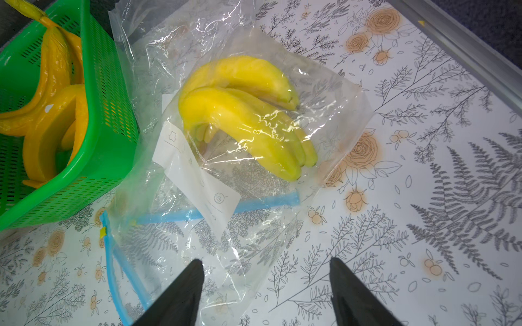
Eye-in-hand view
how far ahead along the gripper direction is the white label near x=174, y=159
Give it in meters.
0.124 m
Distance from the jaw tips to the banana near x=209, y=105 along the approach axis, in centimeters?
12.2 cm
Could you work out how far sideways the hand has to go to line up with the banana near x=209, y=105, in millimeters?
left by 55 mm
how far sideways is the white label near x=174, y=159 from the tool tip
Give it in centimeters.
left by 10.1 cm
